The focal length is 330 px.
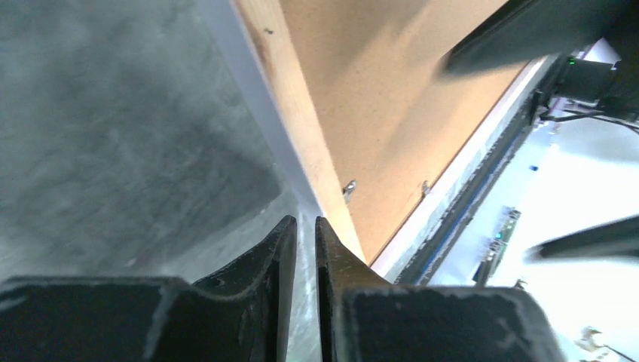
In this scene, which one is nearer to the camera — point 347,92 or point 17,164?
point 17,164

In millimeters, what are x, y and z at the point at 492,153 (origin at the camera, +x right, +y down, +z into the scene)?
(245, -42, 455)

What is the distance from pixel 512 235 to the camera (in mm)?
952

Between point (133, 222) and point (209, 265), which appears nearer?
point (133, 222)

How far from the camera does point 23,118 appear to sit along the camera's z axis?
0.259 ft

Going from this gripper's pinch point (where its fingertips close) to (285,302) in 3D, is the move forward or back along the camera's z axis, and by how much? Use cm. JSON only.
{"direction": "back", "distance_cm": 4.0}

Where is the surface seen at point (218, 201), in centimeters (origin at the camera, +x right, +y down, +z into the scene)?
(-4.1, 0.8, 13.4)

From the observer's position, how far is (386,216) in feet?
0.808

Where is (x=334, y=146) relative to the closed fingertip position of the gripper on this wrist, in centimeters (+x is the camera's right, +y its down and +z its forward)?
(1.4, -3.6, 1.4)

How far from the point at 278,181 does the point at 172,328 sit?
0.405 ft

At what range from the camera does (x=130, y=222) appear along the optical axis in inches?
4.34

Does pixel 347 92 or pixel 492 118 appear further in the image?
pixel 492 118

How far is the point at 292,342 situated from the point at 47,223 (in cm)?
19.0

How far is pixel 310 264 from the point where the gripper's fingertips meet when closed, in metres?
0.069

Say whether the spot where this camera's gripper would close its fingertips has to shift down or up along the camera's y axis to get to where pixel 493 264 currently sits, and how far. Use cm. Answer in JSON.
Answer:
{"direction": "down", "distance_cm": 22.1}

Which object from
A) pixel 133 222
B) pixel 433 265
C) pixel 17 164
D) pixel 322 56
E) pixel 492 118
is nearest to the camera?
pixel 17 164

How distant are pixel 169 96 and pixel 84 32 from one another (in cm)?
2.7

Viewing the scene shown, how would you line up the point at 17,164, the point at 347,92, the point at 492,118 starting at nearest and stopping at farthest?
the point at 17,164 → the point at 347,92 → the point at 492,118

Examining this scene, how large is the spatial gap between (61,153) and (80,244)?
31 mm

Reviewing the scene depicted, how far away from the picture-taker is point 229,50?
104 mm

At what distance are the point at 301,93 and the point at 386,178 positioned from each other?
120mm

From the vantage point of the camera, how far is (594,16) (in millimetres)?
132

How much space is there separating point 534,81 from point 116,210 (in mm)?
532

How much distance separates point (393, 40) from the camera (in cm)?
16.1

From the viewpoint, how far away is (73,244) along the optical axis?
99mm

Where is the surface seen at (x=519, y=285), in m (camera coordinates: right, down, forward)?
(0.689, 0.350, 1.104)

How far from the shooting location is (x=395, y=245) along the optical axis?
0.907 ft
